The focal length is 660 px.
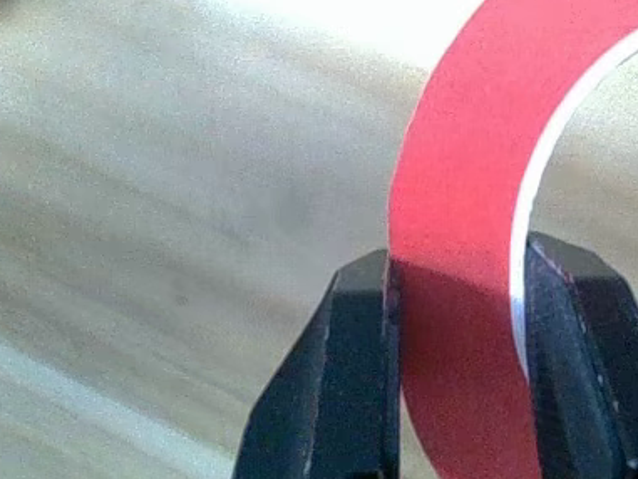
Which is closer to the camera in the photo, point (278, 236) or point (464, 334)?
point (464, 334)

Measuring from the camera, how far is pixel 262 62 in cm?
21.4

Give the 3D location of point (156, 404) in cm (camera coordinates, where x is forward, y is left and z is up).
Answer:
(19.4, 4.5, -4.6)

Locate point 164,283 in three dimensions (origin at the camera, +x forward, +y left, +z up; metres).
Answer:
(0.200, 0.044, -0.013)

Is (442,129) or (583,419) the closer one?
(583,419)

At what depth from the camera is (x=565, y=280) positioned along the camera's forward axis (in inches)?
3.05

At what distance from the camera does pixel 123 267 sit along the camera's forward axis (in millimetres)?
203

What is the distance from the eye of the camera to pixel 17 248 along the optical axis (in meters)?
0.206

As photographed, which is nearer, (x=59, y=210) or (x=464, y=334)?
(x=464, y=334)

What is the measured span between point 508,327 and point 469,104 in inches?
1.28

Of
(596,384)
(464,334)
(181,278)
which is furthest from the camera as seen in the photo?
(181,278)

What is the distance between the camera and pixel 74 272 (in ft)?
0.668

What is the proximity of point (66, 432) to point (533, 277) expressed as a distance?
15.3 centimetres

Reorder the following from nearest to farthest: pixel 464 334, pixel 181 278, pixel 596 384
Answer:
pixel 596 384
pixel 464 334
pixel 181 278

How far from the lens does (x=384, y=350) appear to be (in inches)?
2.77

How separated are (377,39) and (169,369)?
12.0 cm

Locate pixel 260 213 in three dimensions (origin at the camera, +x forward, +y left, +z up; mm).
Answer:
(203, 17, 8)

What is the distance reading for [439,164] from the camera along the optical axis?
0.095 m

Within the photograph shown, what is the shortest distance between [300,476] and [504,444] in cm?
3.9

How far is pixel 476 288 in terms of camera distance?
9.2 centimetres

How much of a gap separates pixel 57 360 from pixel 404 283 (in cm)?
13.8

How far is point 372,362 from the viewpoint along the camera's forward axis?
0.226 feet

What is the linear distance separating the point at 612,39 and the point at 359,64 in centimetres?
12.7
